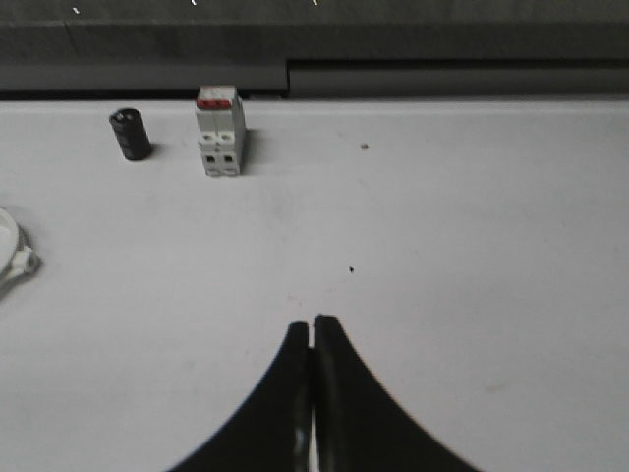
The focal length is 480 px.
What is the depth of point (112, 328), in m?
0.37
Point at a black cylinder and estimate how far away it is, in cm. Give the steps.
Location: (128, 125)
Edges: (121, 109), (142, 159)
Size in pixels = √((142 − 121)² + (159 − 109)²) = 54 px
Actual size ≈ 5.3 cm
Distance = focal length × actual size ÷ size in pixels = 480 × 5.3 ÷ 54 = 47.1 cm
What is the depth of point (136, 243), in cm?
43.2
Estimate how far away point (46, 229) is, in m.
0.45
